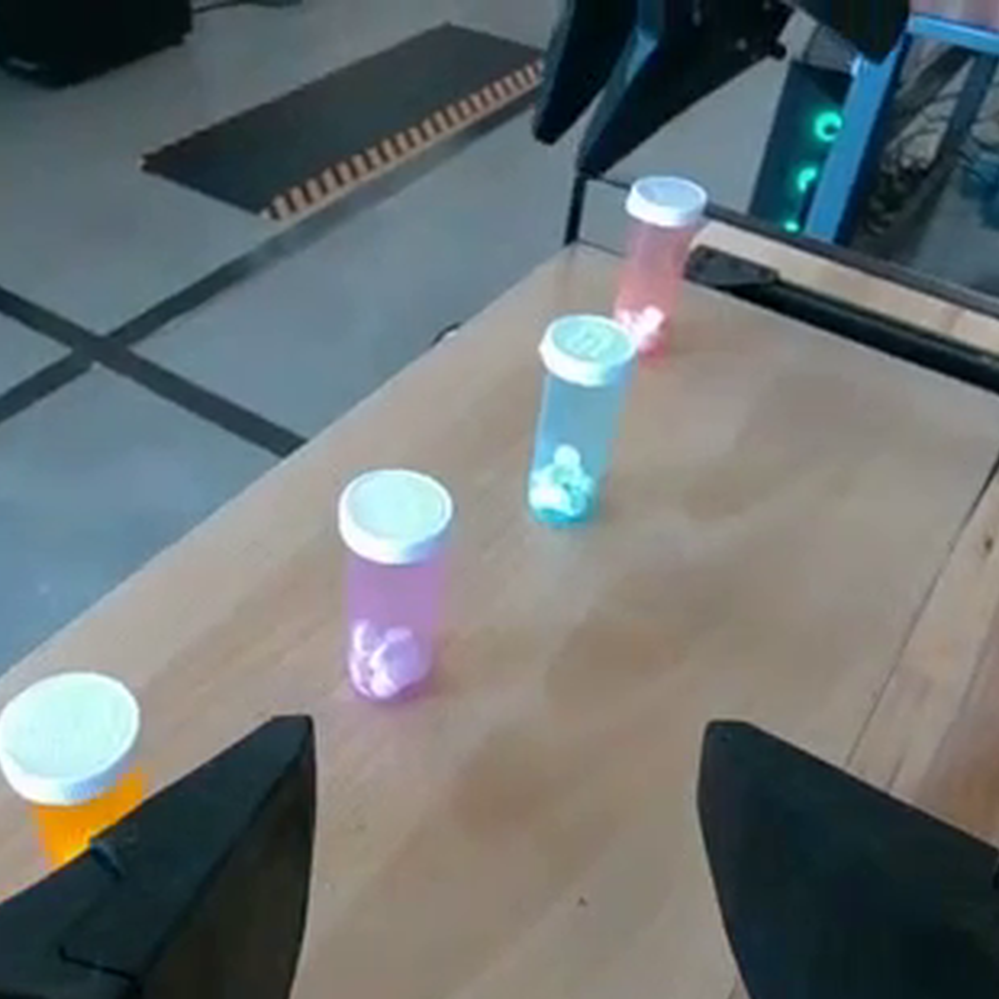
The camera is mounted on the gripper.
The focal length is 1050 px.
Which direction, right or left, gets the pink bottle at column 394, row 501 over to the white cap at column 72, row 720?
=> Left
Which way does the pink bottle have to go in the picture to reach the white cap at column 72, row 720? Up or down?
=> Down
Is the 6 cm opening of the gripper wide enough for the pink bottle?
=> Yes
